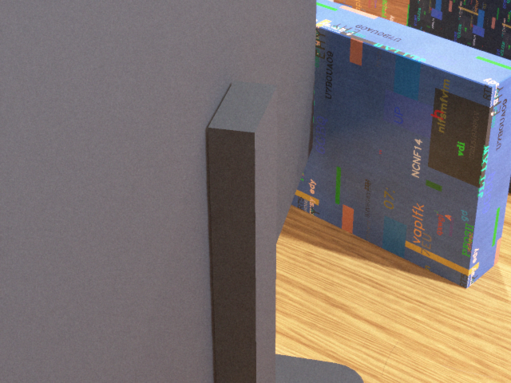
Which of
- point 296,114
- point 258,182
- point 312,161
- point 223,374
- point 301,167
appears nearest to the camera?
point 258,182

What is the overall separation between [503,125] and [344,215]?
0.185m

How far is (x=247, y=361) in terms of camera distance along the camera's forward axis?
0.638 meters

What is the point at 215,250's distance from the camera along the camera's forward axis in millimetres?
598

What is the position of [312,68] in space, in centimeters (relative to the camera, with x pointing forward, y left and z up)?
(88.1, -4.7, 10.2)

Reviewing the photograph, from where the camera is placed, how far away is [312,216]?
98.5 cm

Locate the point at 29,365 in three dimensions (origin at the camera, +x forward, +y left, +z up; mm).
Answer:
(361, 76, -59)

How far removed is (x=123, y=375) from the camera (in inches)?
18.42

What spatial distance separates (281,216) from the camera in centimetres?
81.9

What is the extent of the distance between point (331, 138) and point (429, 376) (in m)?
0.232

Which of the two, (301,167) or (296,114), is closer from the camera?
(296,114)

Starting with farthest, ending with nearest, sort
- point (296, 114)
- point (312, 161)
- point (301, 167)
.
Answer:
1. point (312, 161)
2. point (301, 167)
3. point (296, 114)

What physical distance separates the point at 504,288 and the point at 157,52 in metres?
0.520

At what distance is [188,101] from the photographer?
51.8 cm

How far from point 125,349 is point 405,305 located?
447 mm

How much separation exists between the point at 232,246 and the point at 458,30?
48.2 cm

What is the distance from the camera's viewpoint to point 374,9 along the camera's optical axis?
5.252ft

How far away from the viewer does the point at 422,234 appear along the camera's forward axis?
2.957 feet

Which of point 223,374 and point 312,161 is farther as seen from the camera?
point 312,161

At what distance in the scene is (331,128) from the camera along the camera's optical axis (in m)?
0.923

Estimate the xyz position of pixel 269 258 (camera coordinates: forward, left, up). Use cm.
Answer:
(63.8, -0.8, -4.0)

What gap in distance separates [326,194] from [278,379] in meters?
0.226
